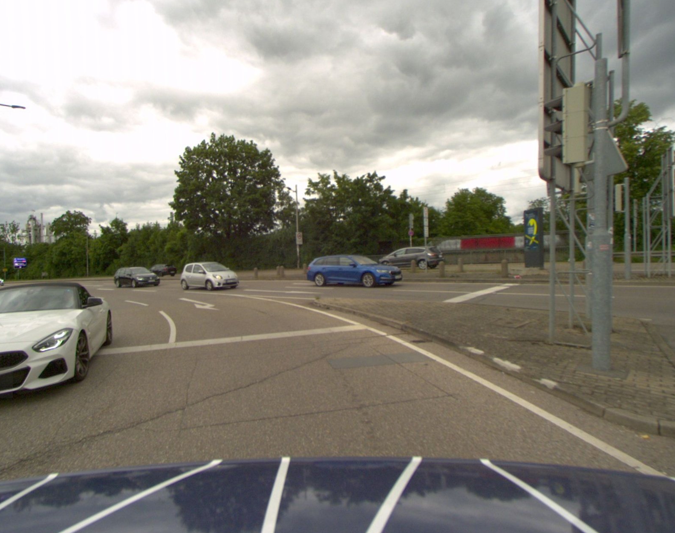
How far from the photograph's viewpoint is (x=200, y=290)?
19826 mm

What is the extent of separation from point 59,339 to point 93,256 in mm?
67628

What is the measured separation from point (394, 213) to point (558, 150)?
35105 mm

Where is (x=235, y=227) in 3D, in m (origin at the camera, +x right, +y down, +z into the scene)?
(-12.38, -4.63, 44.56)

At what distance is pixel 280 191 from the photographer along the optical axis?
145ft

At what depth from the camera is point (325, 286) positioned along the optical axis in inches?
699

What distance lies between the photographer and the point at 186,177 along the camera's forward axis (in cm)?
4157

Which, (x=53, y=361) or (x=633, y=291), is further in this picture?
(x=633, y=291)

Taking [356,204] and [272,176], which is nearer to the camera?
[356,204]

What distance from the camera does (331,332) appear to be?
25.3 ft

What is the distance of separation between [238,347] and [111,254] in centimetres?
6387

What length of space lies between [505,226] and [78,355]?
54.3 m

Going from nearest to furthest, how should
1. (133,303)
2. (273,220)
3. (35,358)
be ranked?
1. (35,358)
2. (133,303)
3. (273,220)

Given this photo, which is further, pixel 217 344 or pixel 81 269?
pixel 81 269

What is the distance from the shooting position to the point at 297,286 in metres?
18.2

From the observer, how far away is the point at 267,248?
4175cm

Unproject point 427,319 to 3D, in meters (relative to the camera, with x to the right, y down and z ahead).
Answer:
(1.75, 1.09, 8.25)

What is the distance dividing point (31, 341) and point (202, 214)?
41.1m

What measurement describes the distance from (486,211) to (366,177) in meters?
29.2

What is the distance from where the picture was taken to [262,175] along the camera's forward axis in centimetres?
4171

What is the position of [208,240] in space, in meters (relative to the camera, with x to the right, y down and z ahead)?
(-16.78, -3.26, 47.74)

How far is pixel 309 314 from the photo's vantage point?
1008 centimetres

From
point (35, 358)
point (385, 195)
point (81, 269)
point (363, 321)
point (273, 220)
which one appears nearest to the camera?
point (35, 358)
